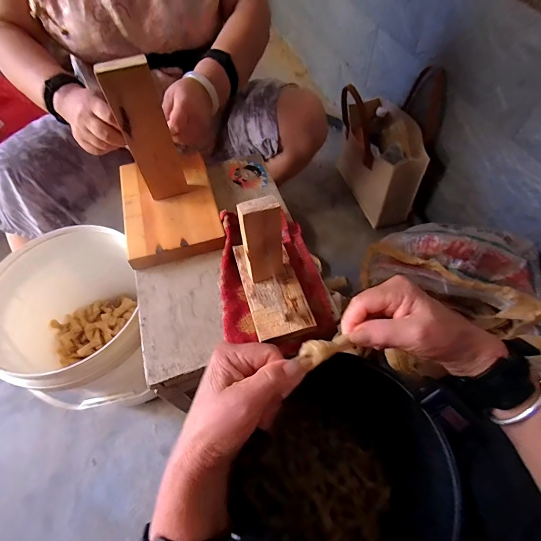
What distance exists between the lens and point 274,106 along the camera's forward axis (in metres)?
0.701

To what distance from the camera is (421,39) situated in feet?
2.905

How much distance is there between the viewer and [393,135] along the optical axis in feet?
3.493

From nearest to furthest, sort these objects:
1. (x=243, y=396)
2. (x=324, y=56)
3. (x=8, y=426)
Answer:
(x=243, y=396) → (x=8, y=426) → (x=324, y=56)

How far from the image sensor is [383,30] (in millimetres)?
1029

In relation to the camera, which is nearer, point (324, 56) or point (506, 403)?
point (506, 403)

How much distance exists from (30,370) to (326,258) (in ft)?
2.553

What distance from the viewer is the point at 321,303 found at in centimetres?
42.9

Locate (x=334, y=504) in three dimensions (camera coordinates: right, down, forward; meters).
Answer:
(0.110, 0.400, 0.557)

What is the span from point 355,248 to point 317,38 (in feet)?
3.322

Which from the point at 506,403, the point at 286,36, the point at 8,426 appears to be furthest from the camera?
the point at 286,36

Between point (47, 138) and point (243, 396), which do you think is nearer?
point (243, 396)

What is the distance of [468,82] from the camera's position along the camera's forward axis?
0.775 metres

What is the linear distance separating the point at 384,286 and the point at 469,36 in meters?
0.771

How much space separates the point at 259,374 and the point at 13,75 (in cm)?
68.5

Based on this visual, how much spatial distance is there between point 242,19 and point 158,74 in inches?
7.42

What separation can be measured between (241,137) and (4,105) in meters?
0.992

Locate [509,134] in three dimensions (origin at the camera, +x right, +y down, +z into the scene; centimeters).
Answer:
(53.7, -30.5, 73.4)

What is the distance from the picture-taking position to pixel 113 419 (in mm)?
793

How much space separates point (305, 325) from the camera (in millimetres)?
393

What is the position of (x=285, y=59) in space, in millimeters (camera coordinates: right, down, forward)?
(76, -1053, 1629)

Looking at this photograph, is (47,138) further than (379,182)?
No

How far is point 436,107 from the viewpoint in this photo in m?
0.887
